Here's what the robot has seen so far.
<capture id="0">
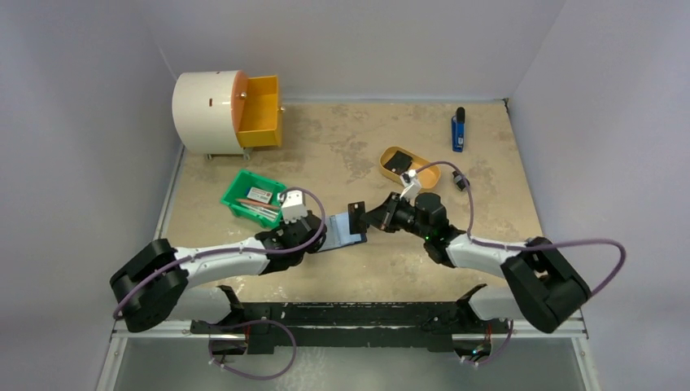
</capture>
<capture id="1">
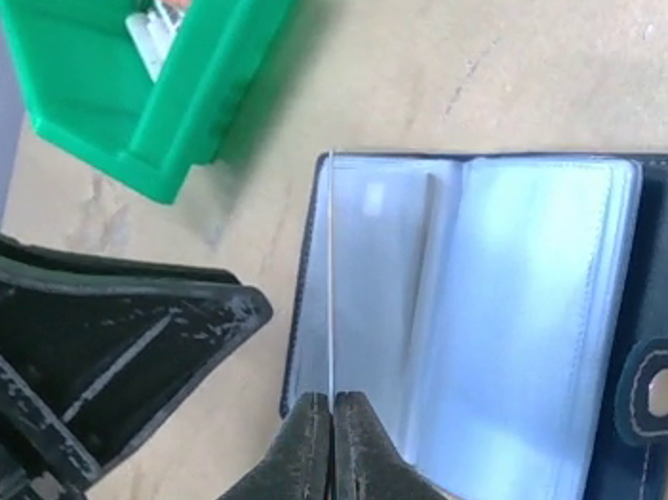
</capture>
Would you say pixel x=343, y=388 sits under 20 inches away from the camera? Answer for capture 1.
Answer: yes
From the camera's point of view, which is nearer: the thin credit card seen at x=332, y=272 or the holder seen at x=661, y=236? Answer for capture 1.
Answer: the holder
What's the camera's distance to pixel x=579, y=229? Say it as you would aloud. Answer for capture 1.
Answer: eight inches
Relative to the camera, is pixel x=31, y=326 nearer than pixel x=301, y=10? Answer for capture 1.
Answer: yes
